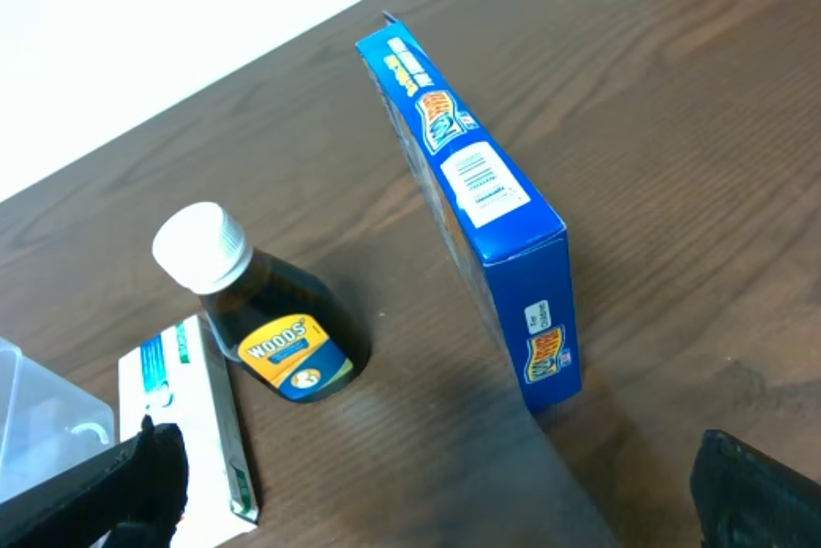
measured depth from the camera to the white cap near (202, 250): 0.18 m
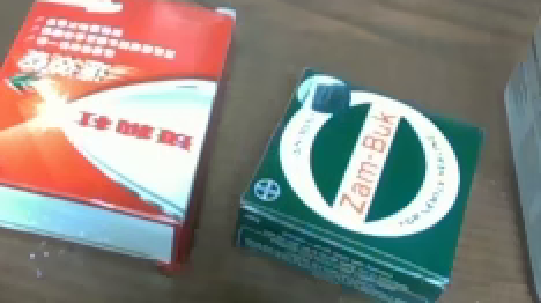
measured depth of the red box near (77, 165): 0.22 m
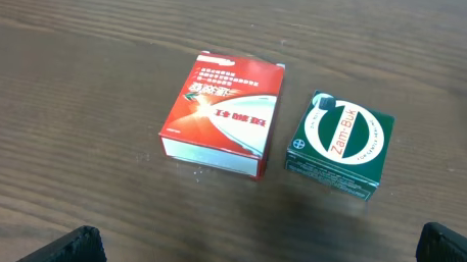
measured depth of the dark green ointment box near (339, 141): 0.23 m
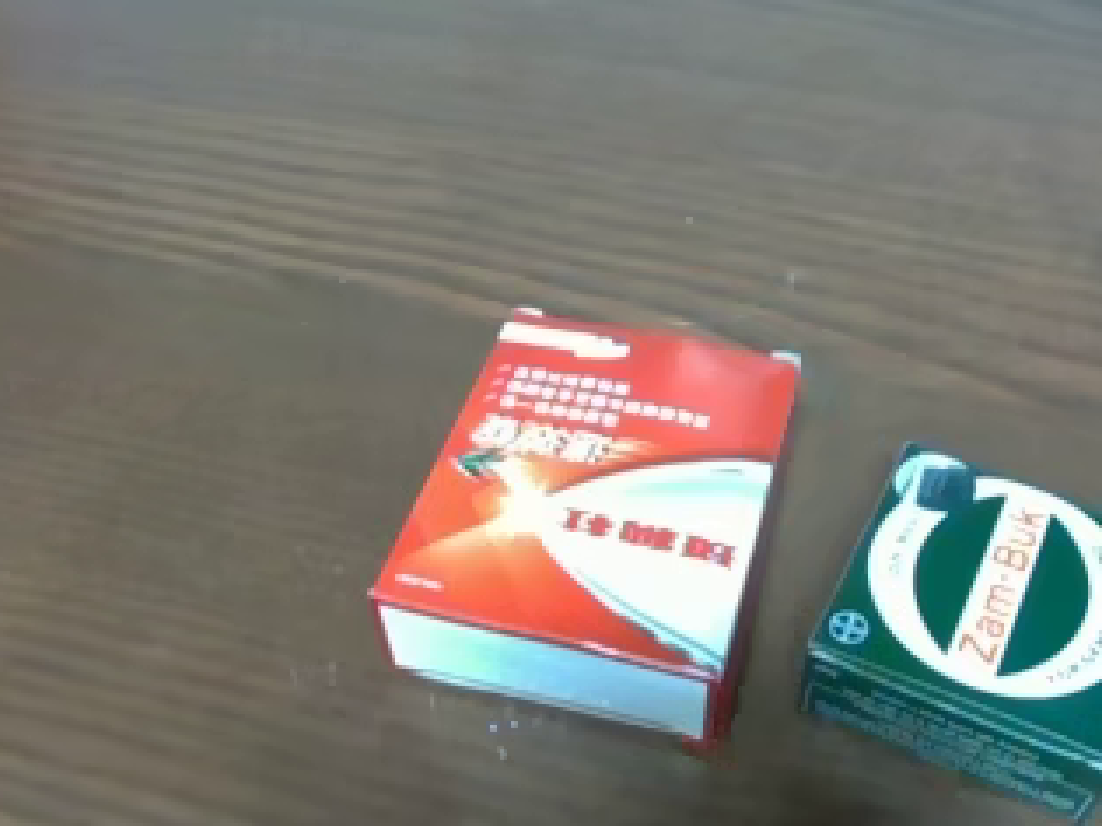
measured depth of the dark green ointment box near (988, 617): 0.23 m
